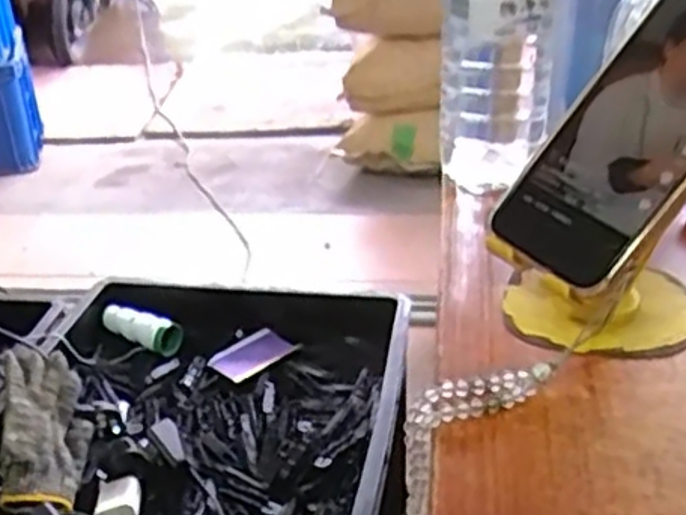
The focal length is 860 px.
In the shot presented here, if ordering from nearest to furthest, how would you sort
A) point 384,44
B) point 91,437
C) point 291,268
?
point 91,437
point 291,268
point 384,44

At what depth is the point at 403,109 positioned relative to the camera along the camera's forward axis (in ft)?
6.581

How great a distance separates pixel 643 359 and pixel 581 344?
3.0 centimetres

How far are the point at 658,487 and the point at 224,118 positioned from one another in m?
2.382

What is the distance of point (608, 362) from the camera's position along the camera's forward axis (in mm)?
425

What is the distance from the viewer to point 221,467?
863 millimetres

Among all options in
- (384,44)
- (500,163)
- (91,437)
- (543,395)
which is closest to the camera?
(543,395)

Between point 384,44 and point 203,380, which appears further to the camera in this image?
point 384,44

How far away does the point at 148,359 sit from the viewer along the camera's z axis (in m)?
1.013

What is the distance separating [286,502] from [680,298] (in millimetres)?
460

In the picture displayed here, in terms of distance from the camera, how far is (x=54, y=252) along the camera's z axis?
2.037m

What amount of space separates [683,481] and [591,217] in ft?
0.414

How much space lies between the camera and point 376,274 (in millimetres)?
1698

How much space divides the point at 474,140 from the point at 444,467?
0.921 ft

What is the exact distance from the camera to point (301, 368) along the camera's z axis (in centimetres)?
99.9

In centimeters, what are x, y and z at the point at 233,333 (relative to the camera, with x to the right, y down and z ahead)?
(-13.7, 9.5, 106.9)

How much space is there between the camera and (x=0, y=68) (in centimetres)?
220.3

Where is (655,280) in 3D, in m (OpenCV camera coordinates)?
(0.166, 0.013, 0.484)

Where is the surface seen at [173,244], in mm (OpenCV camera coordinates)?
(-393, -30, 1979)

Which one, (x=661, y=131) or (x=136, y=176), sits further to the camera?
(x=136, y=176)

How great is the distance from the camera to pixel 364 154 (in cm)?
211.6

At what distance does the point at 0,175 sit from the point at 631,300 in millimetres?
2069

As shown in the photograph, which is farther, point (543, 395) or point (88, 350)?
point (88, 350)
